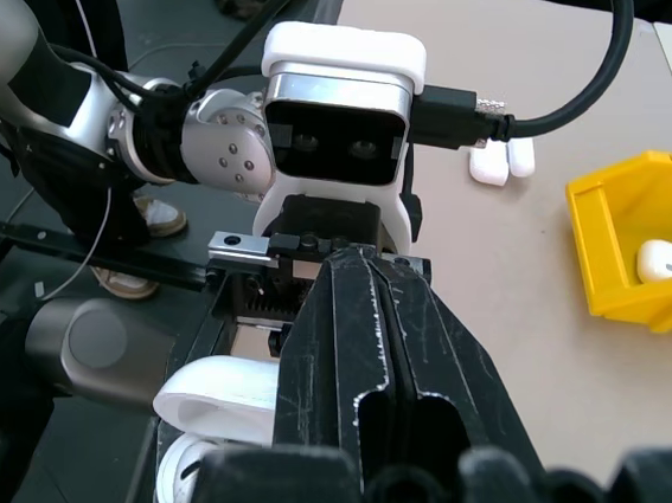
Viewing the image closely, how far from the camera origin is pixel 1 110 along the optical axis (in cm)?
26.9

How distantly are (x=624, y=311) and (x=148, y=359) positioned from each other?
386 mm

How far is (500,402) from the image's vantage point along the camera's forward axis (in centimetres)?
6.2

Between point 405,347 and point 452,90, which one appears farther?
point 452,90

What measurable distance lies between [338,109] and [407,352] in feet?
0.259

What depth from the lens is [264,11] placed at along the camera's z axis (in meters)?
0.189

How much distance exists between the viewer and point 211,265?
15.1 cm

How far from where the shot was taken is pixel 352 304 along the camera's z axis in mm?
72

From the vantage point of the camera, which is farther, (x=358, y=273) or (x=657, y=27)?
(x=657, y=27)

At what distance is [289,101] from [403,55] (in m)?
0.033

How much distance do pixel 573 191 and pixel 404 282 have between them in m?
0.341

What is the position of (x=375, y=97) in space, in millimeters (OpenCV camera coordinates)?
(10, -41, 123)

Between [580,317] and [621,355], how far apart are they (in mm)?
36

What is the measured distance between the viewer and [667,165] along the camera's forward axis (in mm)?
330

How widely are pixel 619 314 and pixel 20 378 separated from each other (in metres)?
0.469

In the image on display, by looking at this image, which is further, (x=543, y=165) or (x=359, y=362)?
(x=543, y=165)

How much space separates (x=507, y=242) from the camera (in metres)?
0.377

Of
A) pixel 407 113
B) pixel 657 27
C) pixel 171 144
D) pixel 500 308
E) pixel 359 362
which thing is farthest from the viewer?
pixel 657 27

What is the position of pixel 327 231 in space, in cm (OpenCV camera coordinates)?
(-0.3, -0.7, 15.3)

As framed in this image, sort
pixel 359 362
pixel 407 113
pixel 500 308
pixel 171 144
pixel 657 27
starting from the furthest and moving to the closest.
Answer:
pixel 657 27
pixel 500 308
pixel 171 144
pixel 407 113
pixel 359 362

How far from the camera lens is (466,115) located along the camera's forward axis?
140 millimetres

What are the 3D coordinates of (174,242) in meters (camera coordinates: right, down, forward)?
(-0.374, -0.022, 1.084)

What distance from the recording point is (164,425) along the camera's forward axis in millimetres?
104
